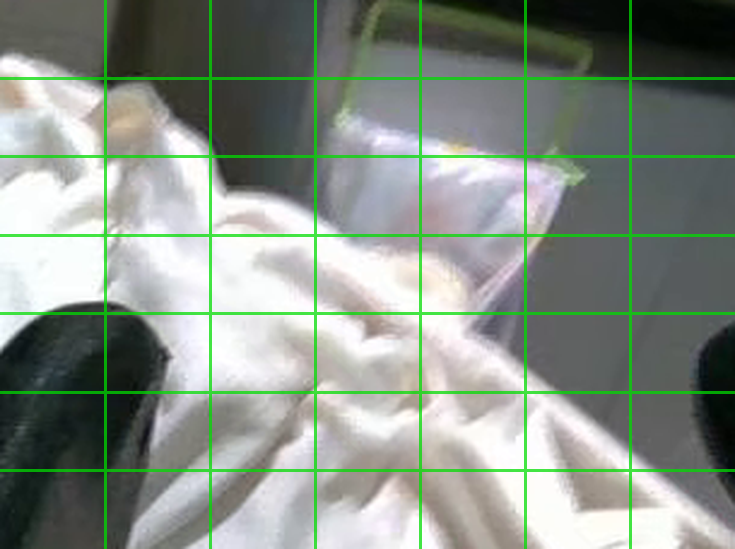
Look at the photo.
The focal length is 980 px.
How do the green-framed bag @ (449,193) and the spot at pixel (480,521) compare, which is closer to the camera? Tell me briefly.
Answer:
Looks like the spot at pixel (480,521).
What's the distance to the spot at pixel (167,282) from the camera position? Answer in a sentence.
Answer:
I'd say 0.323 m.
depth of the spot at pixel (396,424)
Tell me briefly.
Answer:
Somewhere near 0.355 m.
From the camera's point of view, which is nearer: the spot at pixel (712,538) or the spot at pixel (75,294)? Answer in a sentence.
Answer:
The spot at pixel (75,294) is the nearer one.
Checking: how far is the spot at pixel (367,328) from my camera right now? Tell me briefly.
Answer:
Close to 0.398 m.
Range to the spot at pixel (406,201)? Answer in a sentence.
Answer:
That's 0.642 m.
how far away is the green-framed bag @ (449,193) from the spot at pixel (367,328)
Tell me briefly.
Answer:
0.271 m
